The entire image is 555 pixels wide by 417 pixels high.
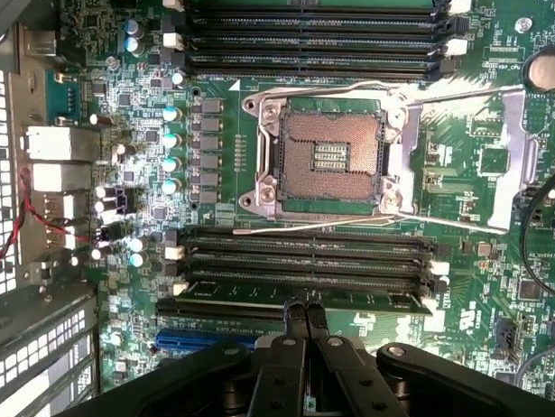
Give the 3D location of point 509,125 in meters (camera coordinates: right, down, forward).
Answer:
(0.095, -0.034, 0.144)

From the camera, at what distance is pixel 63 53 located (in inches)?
7.52

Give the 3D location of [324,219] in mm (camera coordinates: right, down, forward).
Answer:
(27, 7, 208)

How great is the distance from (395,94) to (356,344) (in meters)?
0.14

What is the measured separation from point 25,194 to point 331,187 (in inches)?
6.57

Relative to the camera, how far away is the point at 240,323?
222mm

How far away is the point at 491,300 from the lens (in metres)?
0.21

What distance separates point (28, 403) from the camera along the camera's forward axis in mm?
176

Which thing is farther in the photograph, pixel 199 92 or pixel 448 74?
pixel 199 92

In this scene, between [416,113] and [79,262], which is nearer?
[416,113]

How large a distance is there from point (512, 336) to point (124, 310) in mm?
235

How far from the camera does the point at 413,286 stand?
20.5cm

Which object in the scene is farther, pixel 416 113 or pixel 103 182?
pixel 103 182

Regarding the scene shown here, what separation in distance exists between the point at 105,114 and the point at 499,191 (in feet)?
0.70

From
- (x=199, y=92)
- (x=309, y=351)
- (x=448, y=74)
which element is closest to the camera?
(x=309, y=351)

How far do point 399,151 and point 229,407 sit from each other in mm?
153

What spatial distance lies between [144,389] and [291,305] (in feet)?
0.25

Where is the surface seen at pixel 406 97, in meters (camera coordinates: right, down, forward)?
(0.071, -0.061, 0.194)

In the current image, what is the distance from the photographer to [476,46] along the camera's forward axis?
0.19 m

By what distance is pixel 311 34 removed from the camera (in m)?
0.20

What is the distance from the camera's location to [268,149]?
0.665ft

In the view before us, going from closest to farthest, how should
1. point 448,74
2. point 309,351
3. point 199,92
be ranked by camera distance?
point 309,351 → point 448,74 → point 199,92

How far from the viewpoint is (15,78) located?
180 millimetres
